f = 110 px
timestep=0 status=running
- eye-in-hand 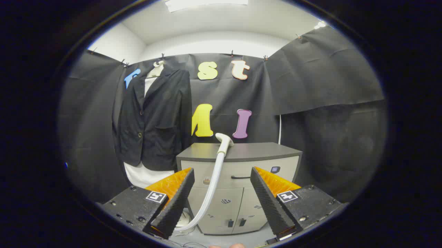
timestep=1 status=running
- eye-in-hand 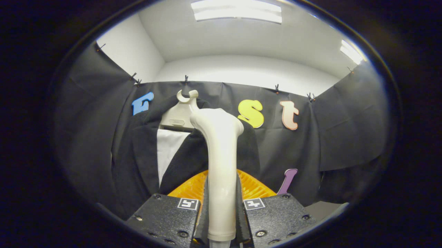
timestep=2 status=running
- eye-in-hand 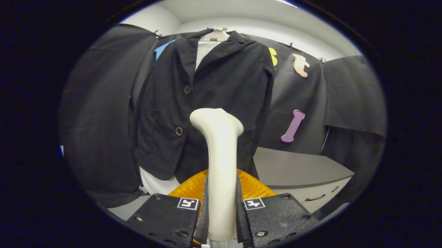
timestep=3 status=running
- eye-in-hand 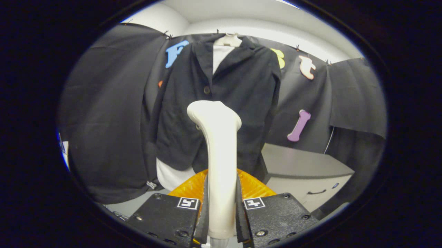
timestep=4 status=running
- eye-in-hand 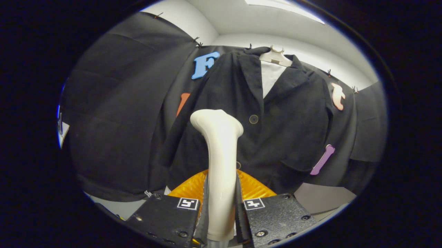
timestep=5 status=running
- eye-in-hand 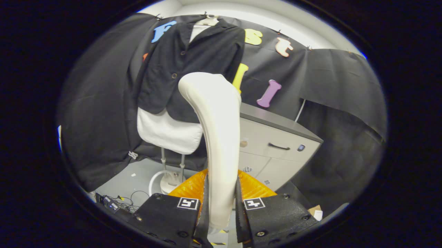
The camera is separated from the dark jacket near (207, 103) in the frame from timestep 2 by 275 mm.
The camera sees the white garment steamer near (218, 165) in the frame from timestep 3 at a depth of 112 mm.
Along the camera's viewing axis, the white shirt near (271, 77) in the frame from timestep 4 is 265 mm out.
